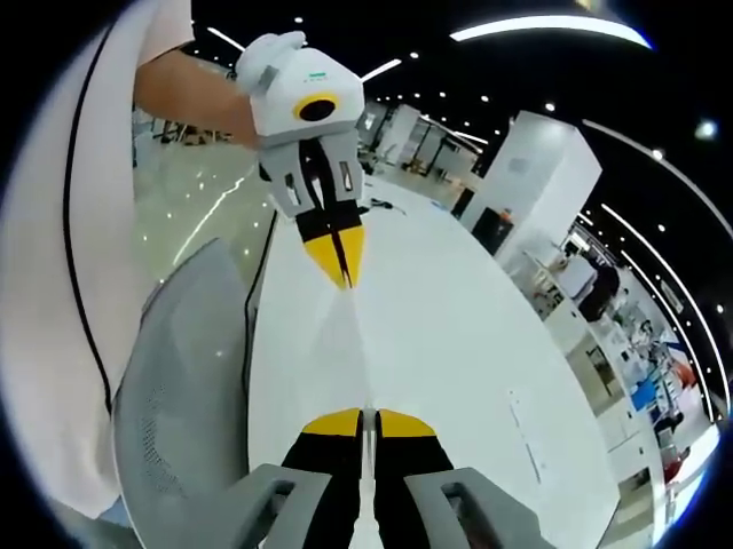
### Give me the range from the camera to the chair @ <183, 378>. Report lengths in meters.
About 0.22 m.

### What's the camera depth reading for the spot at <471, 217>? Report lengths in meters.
About 2.98 m.

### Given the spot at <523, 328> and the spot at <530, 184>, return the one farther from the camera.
The spot at <530, 184>.

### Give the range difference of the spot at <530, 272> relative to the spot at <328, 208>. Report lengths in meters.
About 2.31 m.

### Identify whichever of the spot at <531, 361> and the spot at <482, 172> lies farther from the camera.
The spot at <482, 172>.

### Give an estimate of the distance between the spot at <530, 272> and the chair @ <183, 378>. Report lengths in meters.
About 3.22 m.

